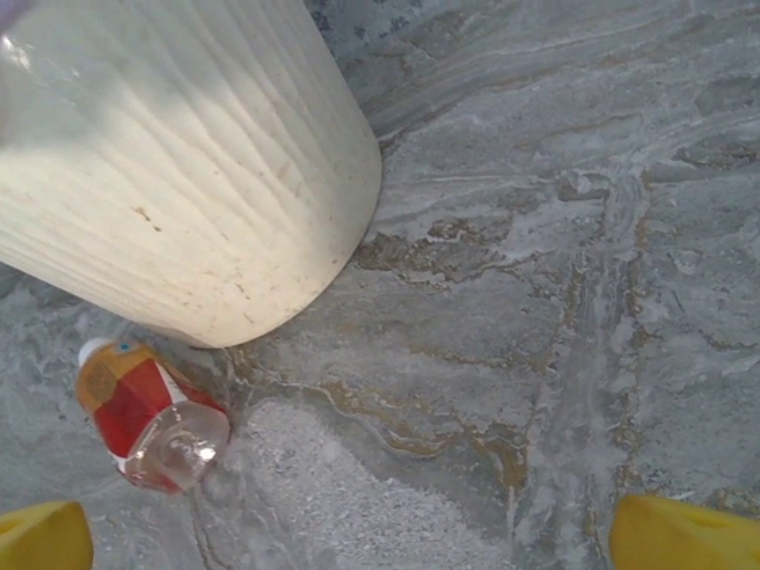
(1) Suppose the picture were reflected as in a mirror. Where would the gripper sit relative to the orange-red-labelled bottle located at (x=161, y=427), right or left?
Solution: Left.
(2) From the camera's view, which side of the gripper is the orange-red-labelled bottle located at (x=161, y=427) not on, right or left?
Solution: Right.
